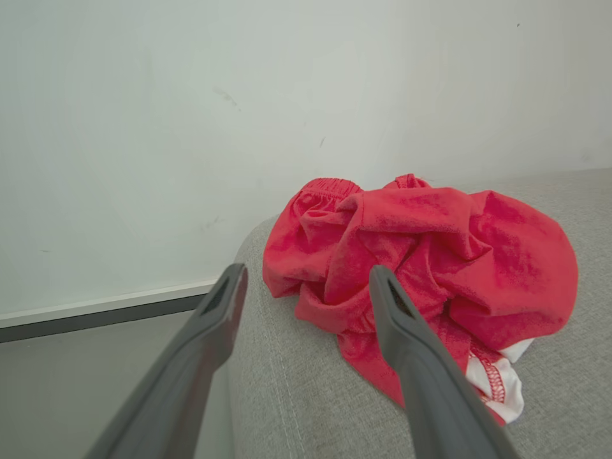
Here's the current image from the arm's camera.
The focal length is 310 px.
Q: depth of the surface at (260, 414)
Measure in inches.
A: 7.6
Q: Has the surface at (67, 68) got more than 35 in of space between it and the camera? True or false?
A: False.
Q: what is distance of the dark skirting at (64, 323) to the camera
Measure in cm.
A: 61.4
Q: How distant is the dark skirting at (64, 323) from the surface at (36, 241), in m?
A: 0.189
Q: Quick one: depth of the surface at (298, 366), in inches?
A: 7.7
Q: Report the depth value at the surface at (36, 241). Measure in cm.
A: 53.2
